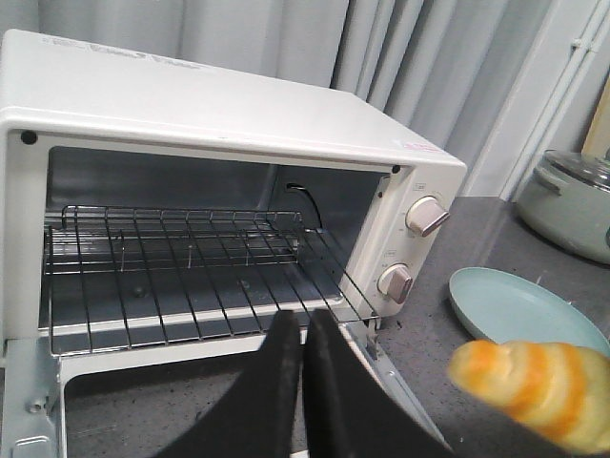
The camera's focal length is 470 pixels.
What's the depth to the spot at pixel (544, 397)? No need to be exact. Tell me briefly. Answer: Roughly 0.27 metres.
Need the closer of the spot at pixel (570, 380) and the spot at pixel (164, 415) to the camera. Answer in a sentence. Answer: The closer one is the spot at pixel (570, 380).
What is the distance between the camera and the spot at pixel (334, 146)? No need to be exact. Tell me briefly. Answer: 0.35 metres from the camera.
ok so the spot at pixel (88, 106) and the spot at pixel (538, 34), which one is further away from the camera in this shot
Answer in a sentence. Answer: The spot at pixel (538, 34) is further away.
